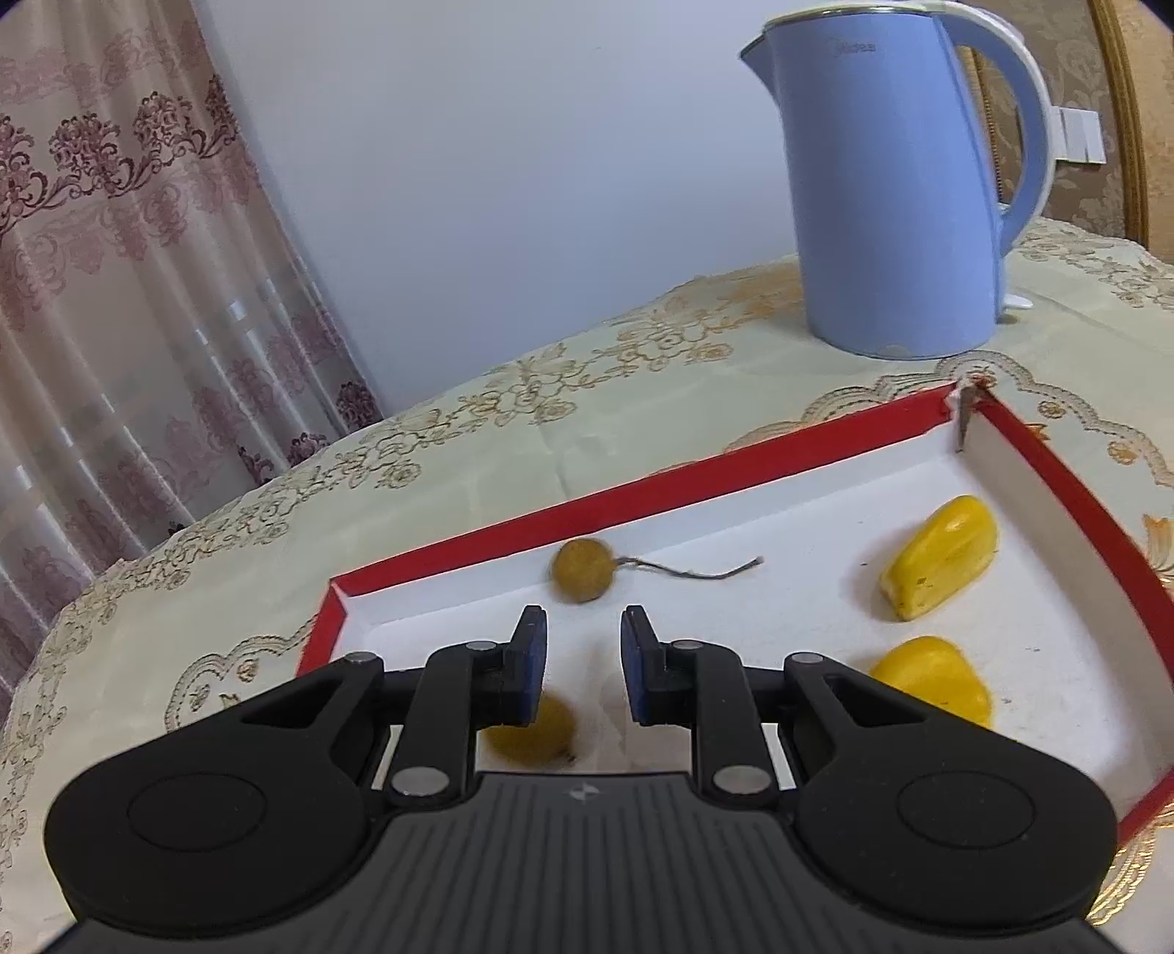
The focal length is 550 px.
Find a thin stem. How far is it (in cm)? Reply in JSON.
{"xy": [621, 561], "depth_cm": 23.3}
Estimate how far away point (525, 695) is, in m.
0.10
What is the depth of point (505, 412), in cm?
40.4
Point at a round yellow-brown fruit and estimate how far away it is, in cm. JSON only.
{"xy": [585, 564], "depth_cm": 21.5}
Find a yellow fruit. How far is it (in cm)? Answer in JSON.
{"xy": [952, 548], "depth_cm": 15.1}
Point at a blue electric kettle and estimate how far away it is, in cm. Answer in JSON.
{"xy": [902, 233], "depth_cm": 25.9}
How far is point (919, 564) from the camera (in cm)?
15.5
